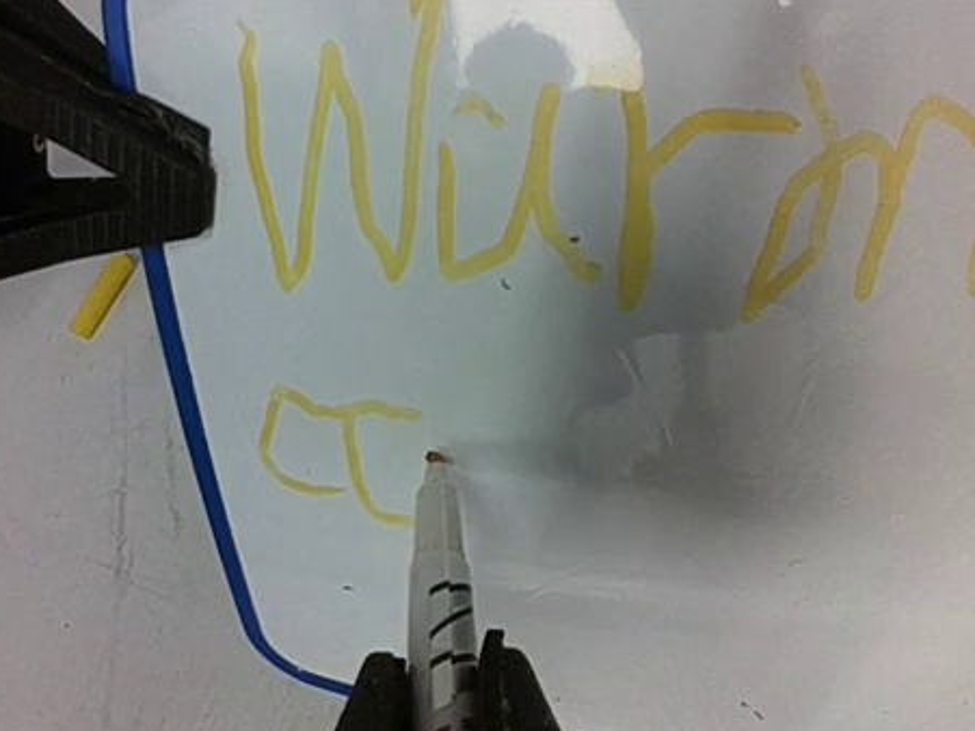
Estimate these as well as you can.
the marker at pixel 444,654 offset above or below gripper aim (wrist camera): up by 8 mm
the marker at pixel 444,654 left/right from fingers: left by 2 mm
